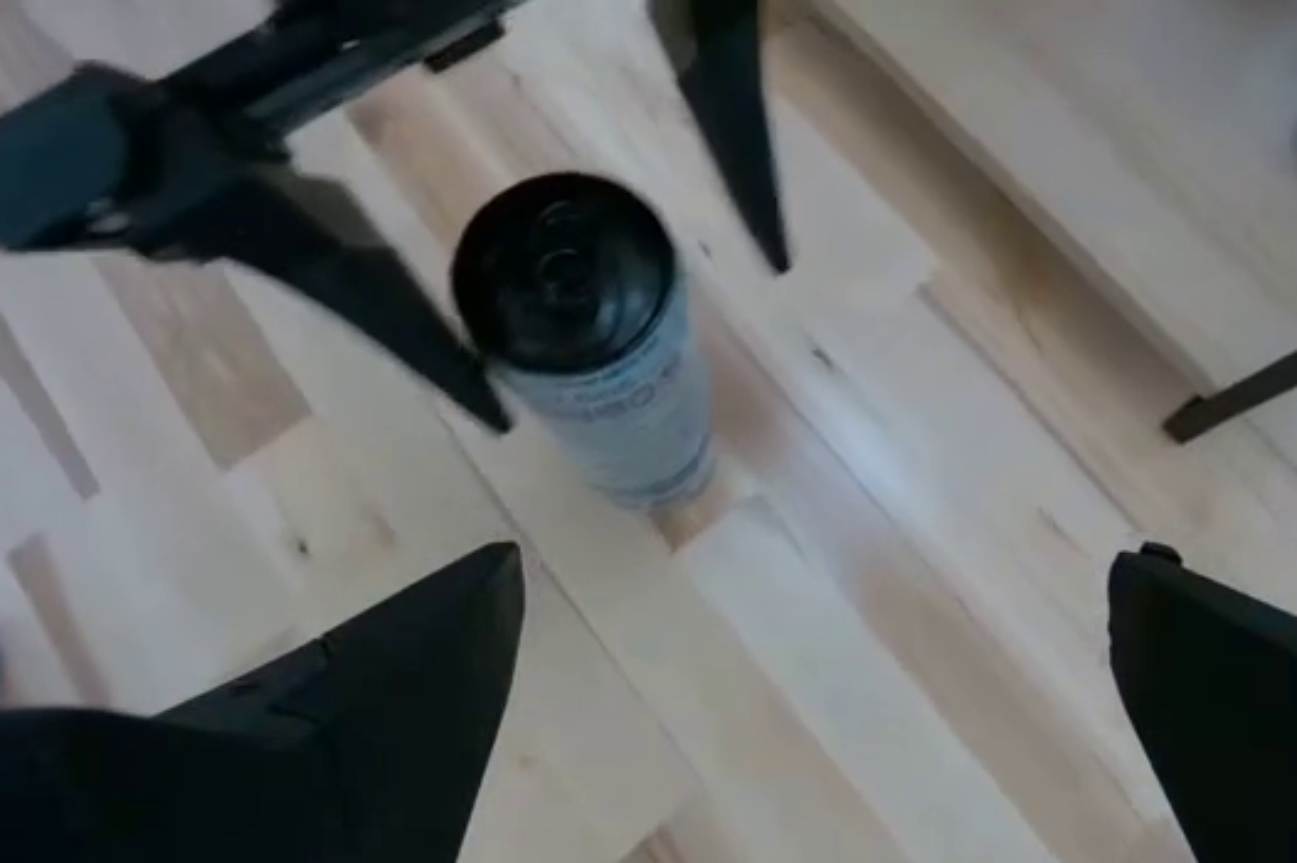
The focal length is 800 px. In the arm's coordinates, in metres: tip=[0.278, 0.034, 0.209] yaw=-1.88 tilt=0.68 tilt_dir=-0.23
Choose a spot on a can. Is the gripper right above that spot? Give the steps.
Can: at (570, 294)
Spot straight below the gripper: (810, 669)
Error right in the image ≈ -0.058 m
Error up in the image ≈ 0.078 m
Image right, in the arm's axes = (cos(yaw), sin(yaw)) = (cos(-1.88), sin(-1.88)) = (-0.304, -0.953)
Image up, in the arm's axes = (-sin(yaw), cos(yaw)) = (0.953, -0.304)
Move = error right · image right + error up · image up = -0.058 · (-0.304, -0.953) + 0.078 · (0.953, -0.304) = (0.092, 0.032) m
Target = tip + move = (0.278, 0.034) + (0.092, 0.032) = (0.370, 0.066) m
Distance to move = √(0.092² + 0.032²) = 0.097 m
Lined up (within 0.02 m)? 0.097 ≥ 0.02, so no
